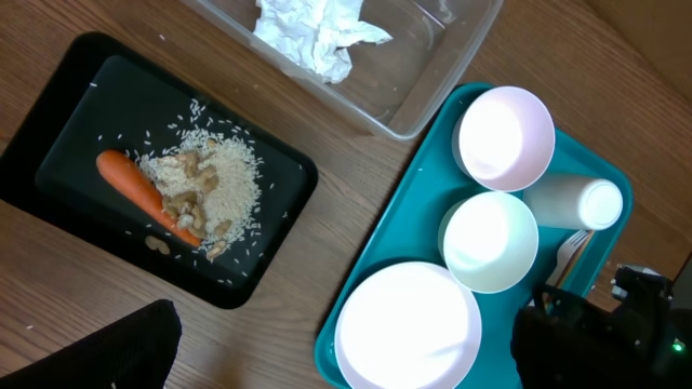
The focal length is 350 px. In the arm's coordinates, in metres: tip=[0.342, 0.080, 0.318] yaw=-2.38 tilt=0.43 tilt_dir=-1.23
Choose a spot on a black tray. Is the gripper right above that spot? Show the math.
Black tray: pixel (111, 96)
Spot straight below the gripper: (295, 207)
Offset right in the image ≈ -0.193 m
Offset up in the image ≈ 0.119 m
Image right, in the arm's axes = (cos(yaw), sin(yaw)) = (cos(-2.38), sin(-2.38)) = (-0.724, -0.690)
Image up, in the arm's axes = (-sin(yaw), cos(yaw)) = (0.690, -0.724)
Move = offset right × image right + offset up × image up = -0.193 × (-0.724, -0.690) + 0.119 × (0.690, -0.724) = (0.222, 0.047) m
Goal = tip + move = (0.342, 0.080) + (0.222, 0.047) = (0.564, 0.127) m
Distance to move = √(0.222² + 0.047²) = 0.227 m
Lined up (within 0.02 m)? 0.227 ≥ 0.02, so no
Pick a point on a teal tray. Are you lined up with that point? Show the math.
Teal tray: pixel (436, 185)
Spot straight below the gripper: (295, 207)
Offset right in the image ≈ 0.175 m
Offset up in the image ≈ 0.025 m
Image right, in the arm's axes = (cos(yaw), sin(yaw)) = (cos(-2.38), sin(-2.38)) = (-0.724, -0.690)
Image up, in the arm's axes = (-sin(yaw), cos(yaw)) = (0.690, -0.724)
Move = offset right × image right + offset up × image up = 0.175 × (-0.724, -0.690) + 0.025 × (0.690, -0.724) = (-0.109, -0.139) m
Goal = tip + move = (0.342, 0.080) + (-0.109, -0.139) = (0.233, -0.059) m
Distance to move = √((-0.109)² + (-0.139)²) = 0.177 m
Lined up (within 0.02 m)? 0.177 ≥ 0.02, so no
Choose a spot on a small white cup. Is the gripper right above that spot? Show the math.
Small white cup: pixel (489, 228)
Spot straight below the gripper: (295, 207)
Offset right in the image ≈ 0.240 m
Offset up in the image ≈ -0.029 m
Image right, in the arm's axes = (cos(yaw), sin(yaw)) = (cos(-2.38), sin(-2.38)) = (-0.724, -0.690)
Image up, in the arm's axes = (-sin(yaw), cos(yaw)) = (0.690, -0.724)
Move = offset right × image right + offset up × image up = 0.240 × (-0.724, -0.690) + (-0.029) × (0.690, -0.724) = (-0.194, -0.145) m
Goal = tip + move = (0.342, 0.080) + (-0.194, -0.145) = (0.148, -0.065) m
Distance to move = √((-0.194)² + (-0.145)²) = 0.242 m
Lined up (within 0.02 m)? 0.242 ≥ 0.02, so no
